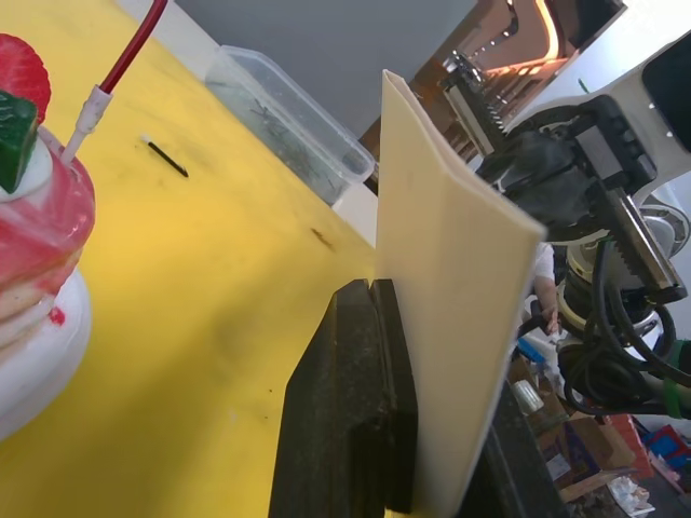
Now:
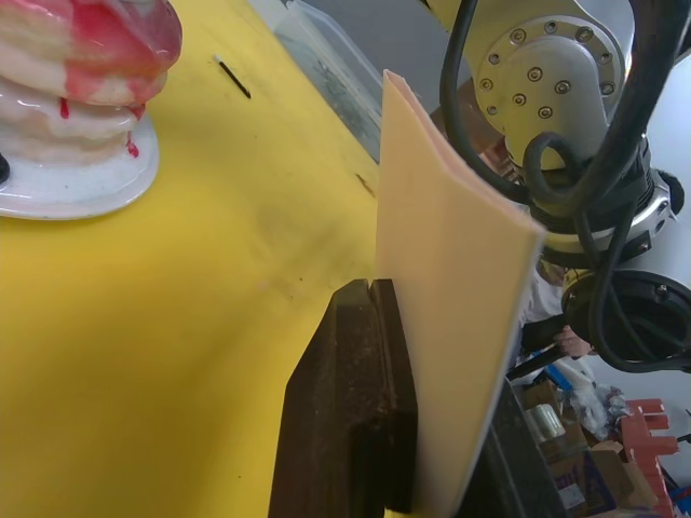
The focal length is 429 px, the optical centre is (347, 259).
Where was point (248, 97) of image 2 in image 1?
[185, 176]
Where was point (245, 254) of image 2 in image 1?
[206, 387]
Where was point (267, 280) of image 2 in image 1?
[234, 411]
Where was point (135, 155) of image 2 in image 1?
[61, 322]
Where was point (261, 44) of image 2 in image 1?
[191, 100]
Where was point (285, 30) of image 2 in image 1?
[216, 75]
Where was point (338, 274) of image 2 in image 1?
hidden
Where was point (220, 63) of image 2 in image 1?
[149, 143]
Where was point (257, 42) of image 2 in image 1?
[186, 99]
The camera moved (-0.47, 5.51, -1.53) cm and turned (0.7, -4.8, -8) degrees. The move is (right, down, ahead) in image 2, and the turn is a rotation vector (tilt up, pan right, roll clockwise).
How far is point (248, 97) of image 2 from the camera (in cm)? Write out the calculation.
Same point in image 1: (185, 176)
Lens distortion: small
With the camera's turn undone = (185, 176) rotated by (-0.7, 4.8, 8) degrees = (237, 165)
Shift in y = 165 - 97 = 68 px
Pixels from centre = 165 - 259 = -94 px
Depth = (focal length * move down - pixels from centre * move ahead) / shift = (429 * 5.51 - (-94) * (-1.53)) / 68 = (2363.79 - 143.82) / 68 = 2219.97 / 68 = 32.6 cm
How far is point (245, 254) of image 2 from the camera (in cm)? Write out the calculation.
Same point in image 1: (206, 387)
Lens distortion: small
With the camera's turn undone = (206, 387) rotated by (-0.7, 4.8, 8) degrees = (228, 371)
Shift in y = 371 - 254 = 117 px
Pixels from centre = 371 - 259 = 112 px
Depth = (focal length * move down - pixels from centre * move ahead) / shift = (429 * 5.51 - 112 * (-1.53)) / 117 = (2363.79 - (-171.36)) / 117 = 2535.15 / 117 = 21.7 cm
